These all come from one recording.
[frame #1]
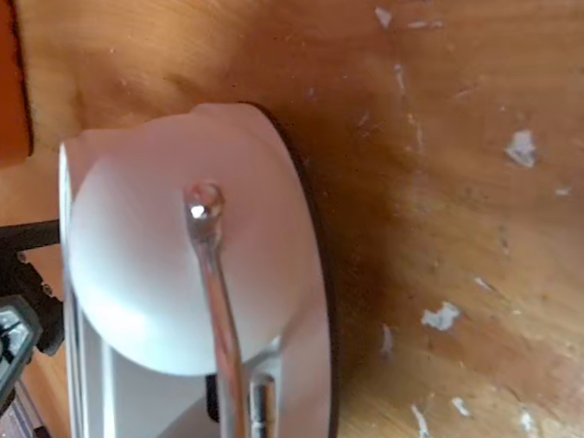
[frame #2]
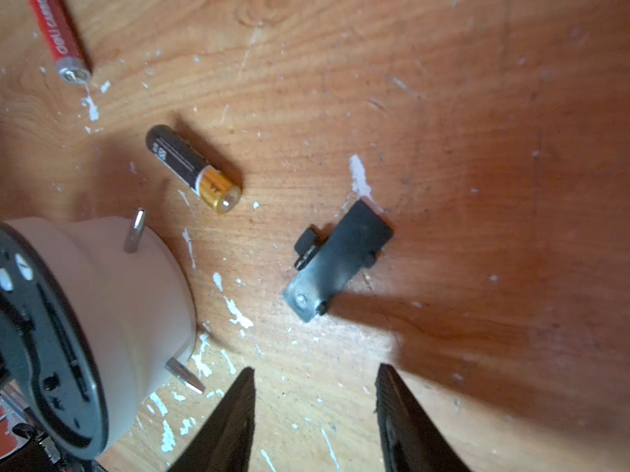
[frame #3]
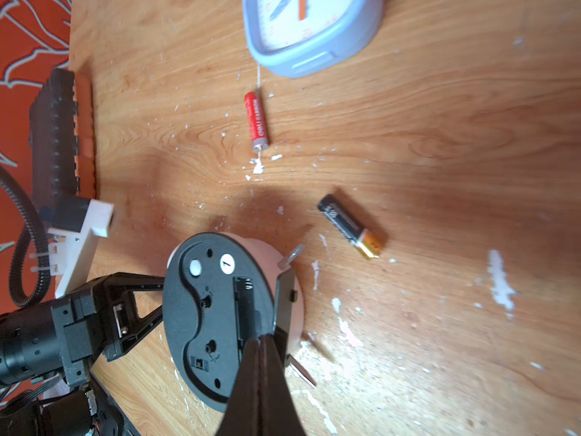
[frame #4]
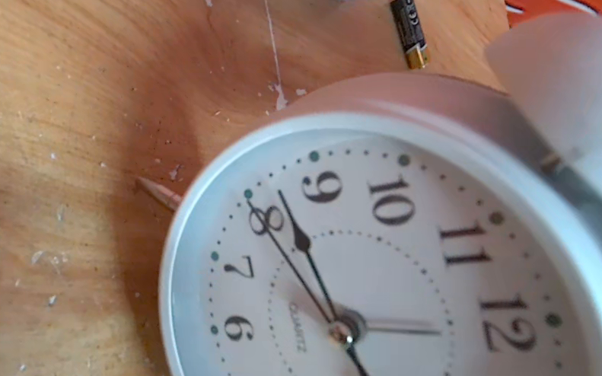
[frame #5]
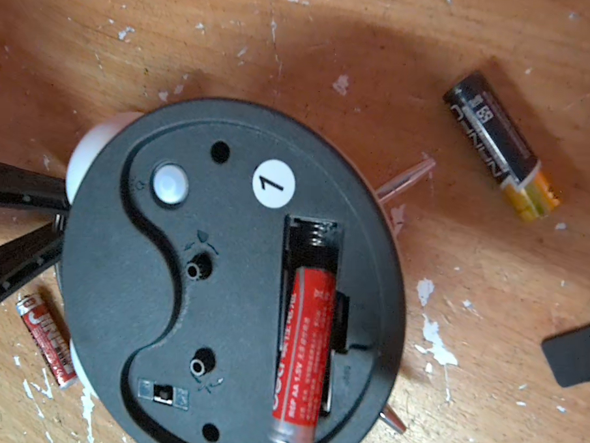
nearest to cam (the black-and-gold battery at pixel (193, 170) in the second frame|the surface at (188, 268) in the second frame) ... black-and-gold battery at pixel (193, 170) in the second frame
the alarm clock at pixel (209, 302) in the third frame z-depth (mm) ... 175
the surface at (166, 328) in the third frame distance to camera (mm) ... 194
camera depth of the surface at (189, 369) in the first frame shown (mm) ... 119
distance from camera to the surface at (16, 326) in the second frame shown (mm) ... 136
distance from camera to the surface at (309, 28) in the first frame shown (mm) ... 166
